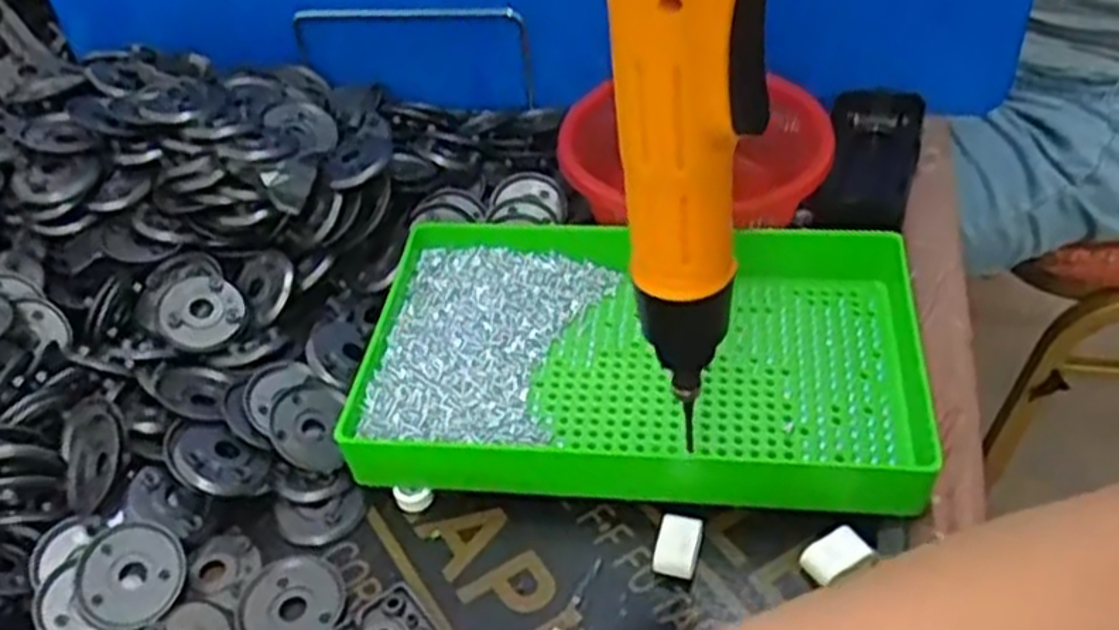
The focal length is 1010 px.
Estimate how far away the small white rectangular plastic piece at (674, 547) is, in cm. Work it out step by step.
Endpoints: (685, 516), (670, 577)
Real size ~ 2.6 cm
Size in pixels = sqrt((685 - 670)**2 + (577 - 516)**2) = 63 px
Distance from the camera = focal length * real size / size in pixels = 1010 * 2.6 / 63 = 41.7 cm
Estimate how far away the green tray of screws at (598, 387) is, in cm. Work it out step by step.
Endpoints: (335, 425), (943, 459)
Real size ~ 28.7 cm
Size in pixels = sqrt((943 - 335)**2 + (459 - 425)**2) = 609 px
Distance from the camera = focal length * real size / size in pixels = 1010 * 28.7 / 609 = 47.6 cm
